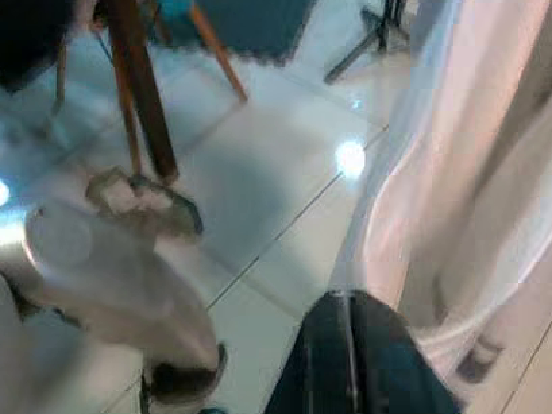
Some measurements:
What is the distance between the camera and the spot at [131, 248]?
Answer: about 47.6 centimetres
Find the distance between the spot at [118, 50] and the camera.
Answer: about 104.6 centimetres
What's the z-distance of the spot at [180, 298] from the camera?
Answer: about 52.6 centimetres
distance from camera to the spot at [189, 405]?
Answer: about 64.0 centimetres
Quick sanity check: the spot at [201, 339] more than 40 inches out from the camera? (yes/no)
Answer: no
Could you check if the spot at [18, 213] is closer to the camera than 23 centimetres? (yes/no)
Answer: no
